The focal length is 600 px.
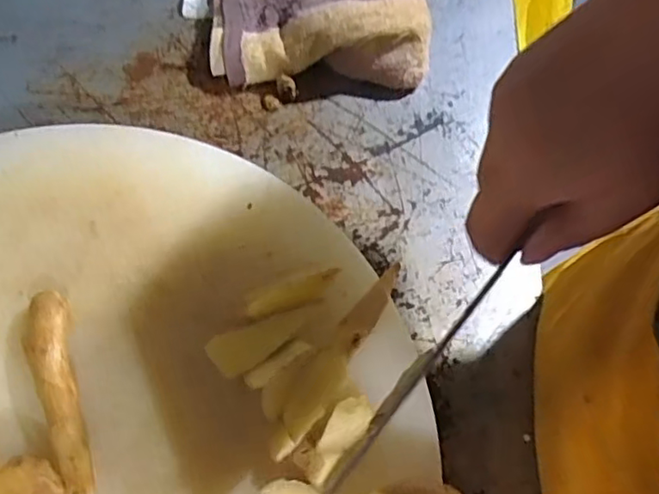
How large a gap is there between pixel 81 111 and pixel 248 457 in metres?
0.31

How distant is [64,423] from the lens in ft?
0.93

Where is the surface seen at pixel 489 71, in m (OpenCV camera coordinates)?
(0.124, -0.138, 0.512)

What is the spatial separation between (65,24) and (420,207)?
33.1cm

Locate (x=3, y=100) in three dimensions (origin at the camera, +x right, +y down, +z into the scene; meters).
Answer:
(-0.256, -0.115, 0.449)

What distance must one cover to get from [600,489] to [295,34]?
0.36 m

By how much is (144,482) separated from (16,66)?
13.97 inches

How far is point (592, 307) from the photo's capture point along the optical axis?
1.055ft

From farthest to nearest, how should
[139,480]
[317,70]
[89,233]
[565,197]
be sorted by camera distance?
[317,70], [89,233], [139,480], [565,197]

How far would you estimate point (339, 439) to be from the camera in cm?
30.4

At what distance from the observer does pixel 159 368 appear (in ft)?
1.04

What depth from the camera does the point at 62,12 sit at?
499 mm

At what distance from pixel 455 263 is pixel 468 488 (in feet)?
0.48

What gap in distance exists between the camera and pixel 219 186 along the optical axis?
1.250ft

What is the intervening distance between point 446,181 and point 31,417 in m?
0.32

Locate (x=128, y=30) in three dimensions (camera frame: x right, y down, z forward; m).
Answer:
(-0.173, -0.184, 0.506)

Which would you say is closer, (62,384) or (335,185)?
(62,384)

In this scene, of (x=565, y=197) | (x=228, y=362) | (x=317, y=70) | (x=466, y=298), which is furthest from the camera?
(x=317, y=70)

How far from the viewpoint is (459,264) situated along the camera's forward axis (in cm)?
42.2

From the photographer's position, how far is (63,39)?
0.48 metres

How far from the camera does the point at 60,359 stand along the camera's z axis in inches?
11.66

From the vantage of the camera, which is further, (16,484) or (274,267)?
(274,267)
